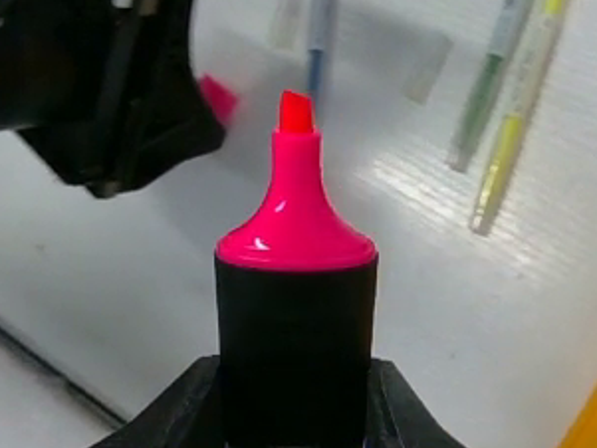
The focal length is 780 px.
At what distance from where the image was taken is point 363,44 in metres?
0.386

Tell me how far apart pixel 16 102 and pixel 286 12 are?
170mm

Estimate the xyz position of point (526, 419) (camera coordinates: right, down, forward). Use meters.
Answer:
(0.098, 0.084, 0.327)

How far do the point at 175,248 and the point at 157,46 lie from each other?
129 millimetres

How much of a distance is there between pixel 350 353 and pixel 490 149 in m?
0.239

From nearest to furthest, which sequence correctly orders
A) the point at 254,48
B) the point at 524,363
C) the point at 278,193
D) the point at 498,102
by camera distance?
the point at 278,193 < the point at 524,363 < the point at 498,102 < the point at 254,48

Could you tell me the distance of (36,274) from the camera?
0.436 metres

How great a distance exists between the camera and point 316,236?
0.421 feet

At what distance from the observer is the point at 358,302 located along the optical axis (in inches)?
5.20

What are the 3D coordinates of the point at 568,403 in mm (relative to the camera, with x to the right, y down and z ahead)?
(115, 76, 322)

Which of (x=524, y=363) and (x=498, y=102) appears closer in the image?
(x=524, y=363)

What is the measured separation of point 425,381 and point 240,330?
230 mm

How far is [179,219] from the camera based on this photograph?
1.338ft

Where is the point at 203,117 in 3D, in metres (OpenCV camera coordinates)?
(-0.044, -0.049, 0.370)

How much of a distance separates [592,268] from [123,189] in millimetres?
202

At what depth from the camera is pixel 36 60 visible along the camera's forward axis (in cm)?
27.6

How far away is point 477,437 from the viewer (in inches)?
13.14

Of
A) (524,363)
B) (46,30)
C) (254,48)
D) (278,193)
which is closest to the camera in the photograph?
(278,193)

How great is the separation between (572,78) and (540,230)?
0.070 metres

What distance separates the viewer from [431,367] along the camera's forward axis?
346mm

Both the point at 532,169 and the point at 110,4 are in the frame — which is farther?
the point at 532,169

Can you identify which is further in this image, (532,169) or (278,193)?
(532,169)

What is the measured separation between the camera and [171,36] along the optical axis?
12.11 inches
